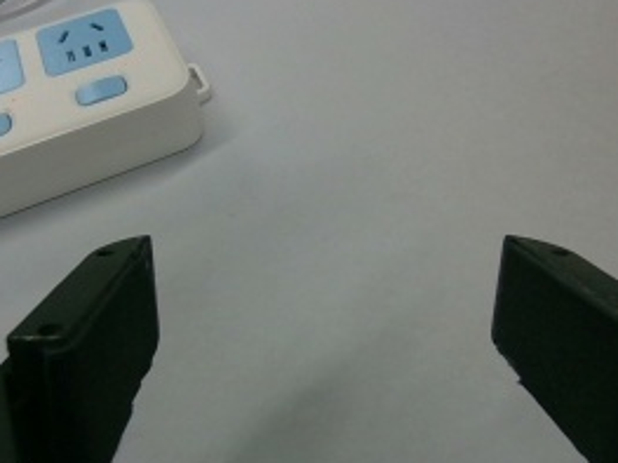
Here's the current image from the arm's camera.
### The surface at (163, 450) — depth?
13.9 centimeters

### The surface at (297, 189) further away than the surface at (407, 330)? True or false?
true

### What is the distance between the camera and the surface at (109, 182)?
19.5 centimeters

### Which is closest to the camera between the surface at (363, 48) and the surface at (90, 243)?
the surface at (90, 243)

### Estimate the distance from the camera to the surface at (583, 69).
22.4 centimeters

